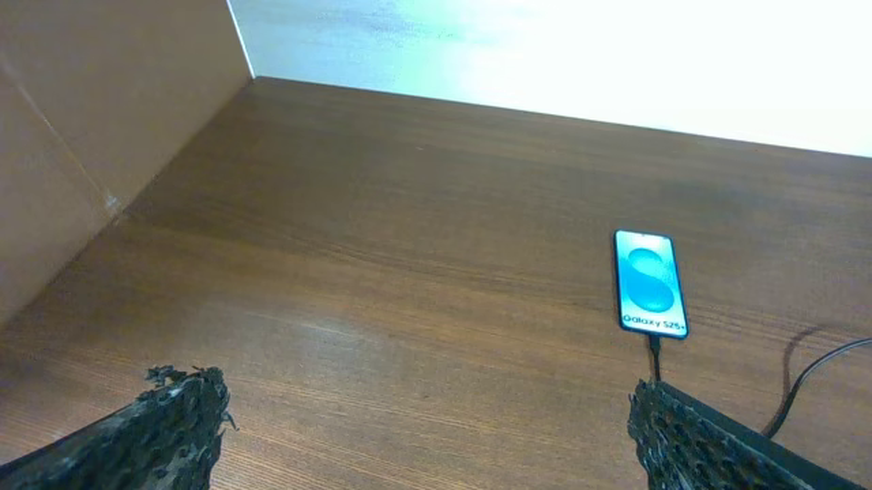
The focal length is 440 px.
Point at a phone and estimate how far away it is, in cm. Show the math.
Position in the image: (649, 283)
Opposite edges: (618, 286), (679, 282)
Apparent size = sqrt((679 - 618)^2 + (286 - 282)^2) = 61 px
Actual size: about 7.9 cm
Distance from the camera = focal length * actual size / apparent size = 440 * 7.9 / 61 = 57.0 cm
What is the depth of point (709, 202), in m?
0.664
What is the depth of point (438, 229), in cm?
61.7
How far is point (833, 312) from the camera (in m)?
0.537
